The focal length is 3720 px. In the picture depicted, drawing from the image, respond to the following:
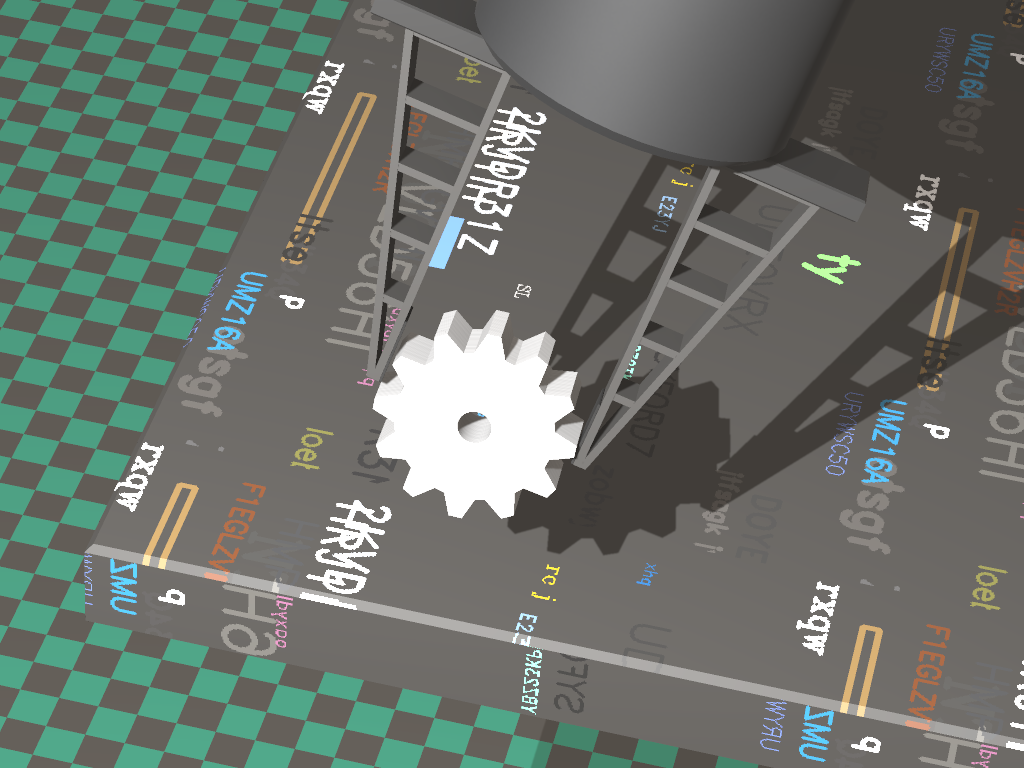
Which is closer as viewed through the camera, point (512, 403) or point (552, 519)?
point (512, 403)

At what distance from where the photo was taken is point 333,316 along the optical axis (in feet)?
3.606

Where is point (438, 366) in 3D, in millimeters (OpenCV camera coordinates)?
(-18, -4, 914)

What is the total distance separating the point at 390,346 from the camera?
916 mm

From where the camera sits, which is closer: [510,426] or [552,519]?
[510,426]

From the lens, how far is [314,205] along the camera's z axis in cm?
113.9

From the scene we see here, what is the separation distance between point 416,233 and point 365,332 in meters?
0.191

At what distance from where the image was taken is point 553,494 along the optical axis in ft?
3.431

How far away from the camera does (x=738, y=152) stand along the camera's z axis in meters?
0.857

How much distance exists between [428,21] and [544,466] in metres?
0.119

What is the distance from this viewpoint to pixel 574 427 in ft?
3.035

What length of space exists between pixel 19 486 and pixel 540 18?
1.630m

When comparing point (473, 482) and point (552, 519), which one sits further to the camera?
point (552, 519)

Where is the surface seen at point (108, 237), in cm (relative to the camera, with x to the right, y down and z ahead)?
(-28.6, -10.4, 263.9)

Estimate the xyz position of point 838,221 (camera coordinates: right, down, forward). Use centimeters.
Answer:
(10.1, -5.0, 114.9)

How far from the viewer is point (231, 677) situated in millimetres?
2315

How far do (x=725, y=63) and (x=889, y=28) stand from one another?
0.401m

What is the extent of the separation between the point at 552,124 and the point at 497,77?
0.030m

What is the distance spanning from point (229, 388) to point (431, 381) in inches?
6.58

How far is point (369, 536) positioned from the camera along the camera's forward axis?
1.028 metres

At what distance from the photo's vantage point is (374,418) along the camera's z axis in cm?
106.5
